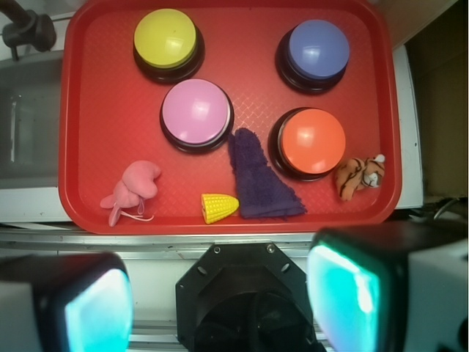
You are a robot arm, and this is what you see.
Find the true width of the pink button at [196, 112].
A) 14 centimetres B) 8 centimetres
B) 8 centimetres

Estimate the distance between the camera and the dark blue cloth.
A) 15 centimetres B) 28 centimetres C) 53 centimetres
B) 28 centimetres

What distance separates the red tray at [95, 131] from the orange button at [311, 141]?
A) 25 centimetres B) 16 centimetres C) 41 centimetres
A) 25 centimetres

